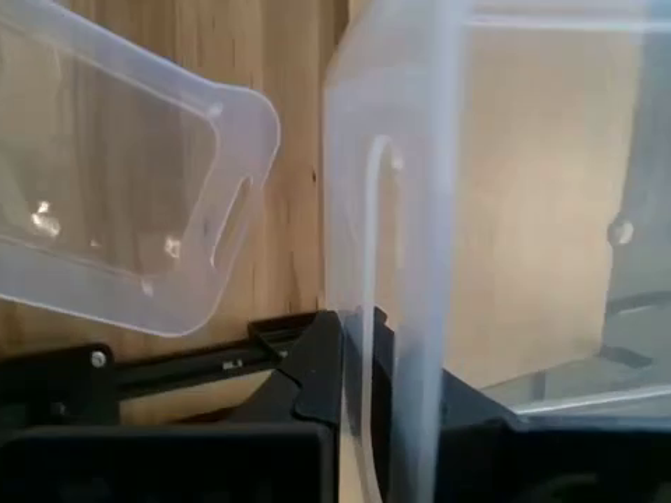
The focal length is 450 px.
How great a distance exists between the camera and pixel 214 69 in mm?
301

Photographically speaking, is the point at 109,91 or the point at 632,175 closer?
the point at 632,175

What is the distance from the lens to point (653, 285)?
0.214 meters

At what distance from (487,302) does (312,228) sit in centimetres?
19.3

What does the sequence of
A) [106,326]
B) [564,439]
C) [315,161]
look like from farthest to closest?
[315,161] > [106,326] > [564,439]

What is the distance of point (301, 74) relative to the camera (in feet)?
1.096

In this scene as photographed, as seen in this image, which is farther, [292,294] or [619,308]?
[292,294]

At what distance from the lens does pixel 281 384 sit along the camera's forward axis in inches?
2.68

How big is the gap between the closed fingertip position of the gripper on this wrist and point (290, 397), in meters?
0.046

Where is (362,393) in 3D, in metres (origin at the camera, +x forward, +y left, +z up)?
(0.086, -0.005, -0.027)

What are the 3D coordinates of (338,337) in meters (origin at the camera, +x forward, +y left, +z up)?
(0.089, 0.000, -0.017)

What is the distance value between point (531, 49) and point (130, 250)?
25.7cm

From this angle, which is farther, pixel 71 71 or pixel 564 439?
pixel 71 71

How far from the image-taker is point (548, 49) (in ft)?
0.546

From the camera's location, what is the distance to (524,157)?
0.177 metres

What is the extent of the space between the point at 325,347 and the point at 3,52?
0.278 m

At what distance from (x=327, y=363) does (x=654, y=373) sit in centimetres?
21.8

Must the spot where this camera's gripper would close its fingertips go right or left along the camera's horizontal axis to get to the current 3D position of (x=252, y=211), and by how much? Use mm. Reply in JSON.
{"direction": "left", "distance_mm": 64}

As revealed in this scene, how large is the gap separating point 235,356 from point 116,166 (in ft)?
0.524

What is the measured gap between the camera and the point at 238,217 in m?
0.330

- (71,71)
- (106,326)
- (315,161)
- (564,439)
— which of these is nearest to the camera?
(564,439)

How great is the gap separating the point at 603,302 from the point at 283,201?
21.8cm

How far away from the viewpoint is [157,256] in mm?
307

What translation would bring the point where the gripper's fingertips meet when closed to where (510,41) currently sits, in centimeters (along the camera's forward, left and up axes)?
(5.2, -5.8, 9.2)

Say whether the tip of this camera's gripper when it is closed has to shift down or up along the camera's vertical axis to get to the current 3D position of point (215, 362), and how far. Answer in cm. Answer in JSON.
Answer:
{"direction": "down", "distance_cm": 6.4}

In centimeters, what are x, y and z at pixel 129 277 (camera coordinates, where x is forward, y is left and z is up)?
(30.0, 14.2, -1.8)

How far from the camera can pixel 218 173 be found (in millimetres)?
317
